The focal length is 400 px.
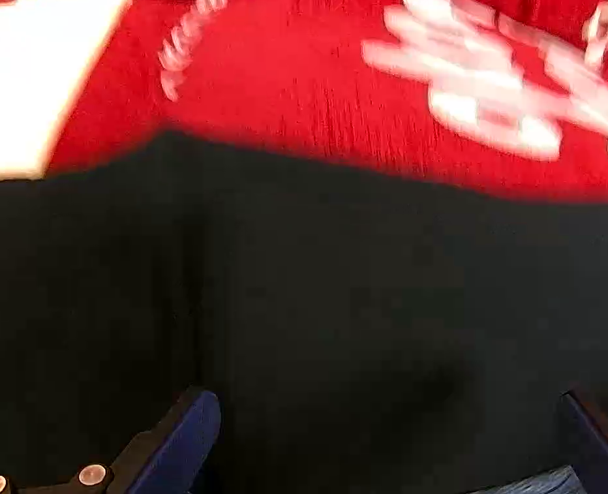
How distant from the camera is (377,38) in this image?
0.306 metres

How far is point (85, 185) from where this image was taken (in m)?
0.162

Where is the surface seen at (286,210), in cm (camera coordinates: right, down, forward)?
(-0.7, -1.5, 16.3)

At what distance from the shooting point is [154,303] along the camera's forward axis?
146 millimetres

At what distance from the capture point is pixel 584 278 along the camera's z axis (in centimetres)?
16.5

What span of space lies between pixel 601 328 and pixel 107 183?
0.791 ft

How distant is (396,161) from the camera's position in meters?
0.229

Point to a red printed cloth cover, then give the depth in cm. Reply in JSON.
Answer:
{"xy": [316, 44], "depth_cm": 28.9}

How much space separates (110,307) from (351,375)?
0.313 feet

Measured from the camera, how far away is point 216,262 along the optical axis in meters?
0.150

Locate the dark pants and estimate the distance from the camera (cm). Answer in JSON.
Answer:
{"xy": [316, 298], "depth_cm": 14.7}

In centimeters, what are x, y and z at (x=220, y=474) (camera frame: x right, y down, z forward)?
(-3.1, 7.3, 11.7)

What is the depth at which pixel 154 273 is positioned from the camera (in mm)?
150

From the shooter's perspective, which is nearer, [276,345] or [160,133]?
[276,345]

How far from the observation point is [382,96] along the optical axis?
0.258 metres

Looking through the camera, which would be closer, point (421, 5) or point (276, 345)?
point (276, 345)

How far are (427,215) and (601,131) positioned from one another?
29.4 centimetres

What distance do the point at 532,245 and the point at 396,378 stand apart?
93 mm

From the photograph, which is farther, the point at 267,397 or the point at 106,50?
the point at 106,50
